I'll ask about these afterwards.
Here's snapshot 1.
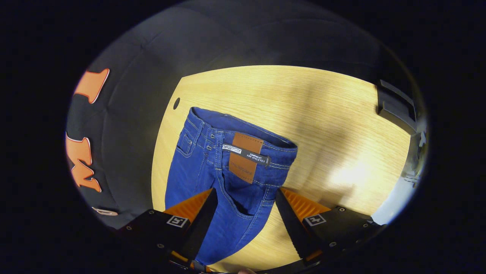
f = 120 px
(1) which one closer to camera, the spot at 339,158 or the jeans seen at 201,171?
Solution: the spot at 339,158
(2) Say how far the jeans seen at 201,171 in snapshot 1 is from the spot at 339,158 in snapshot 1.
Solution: 230 mm
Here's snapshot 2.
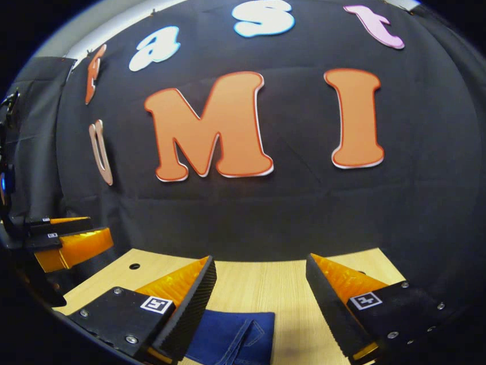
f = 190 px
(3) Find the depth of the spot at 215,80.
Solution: 423 mm
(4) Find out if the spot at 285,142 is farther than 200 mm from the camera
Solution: yes
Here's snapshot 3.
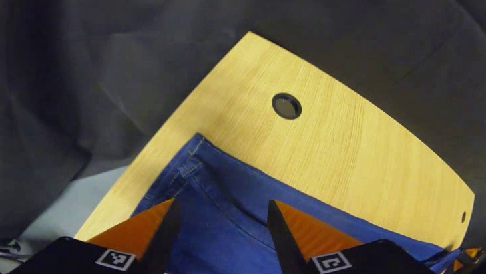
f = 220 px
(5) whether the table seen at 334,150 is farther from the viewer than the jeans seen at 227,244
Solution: yes
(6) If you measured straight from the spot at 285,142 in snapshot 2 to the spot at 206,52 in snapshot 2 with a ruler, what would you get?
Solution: 389 mm
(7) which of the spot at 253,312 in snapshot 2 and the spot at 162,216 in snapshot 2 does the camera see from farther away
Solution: the spot at 162,216 in snapshot 2
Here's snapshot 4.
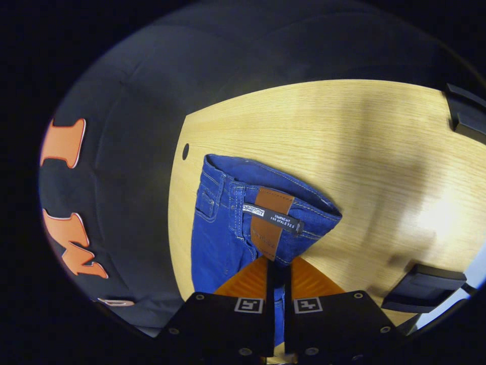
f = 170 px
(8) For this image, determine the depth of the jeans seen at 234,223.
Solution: 209 mm
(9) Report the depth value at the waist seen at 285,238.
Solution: 118 mm
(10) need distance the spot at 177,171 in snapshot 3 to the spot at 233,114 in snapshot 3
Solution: 141 mm
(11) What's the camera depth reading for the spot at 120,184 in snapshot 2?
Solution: 604 mm
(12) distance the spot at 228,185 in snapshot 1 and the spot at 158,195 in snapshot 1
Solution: 520 mm
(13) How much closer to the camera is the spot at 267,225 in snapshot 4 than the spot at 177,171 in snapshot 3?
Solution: 143 mm
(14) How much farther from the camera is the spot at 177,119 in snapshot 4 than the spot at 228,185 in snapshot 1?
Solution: 309 mm
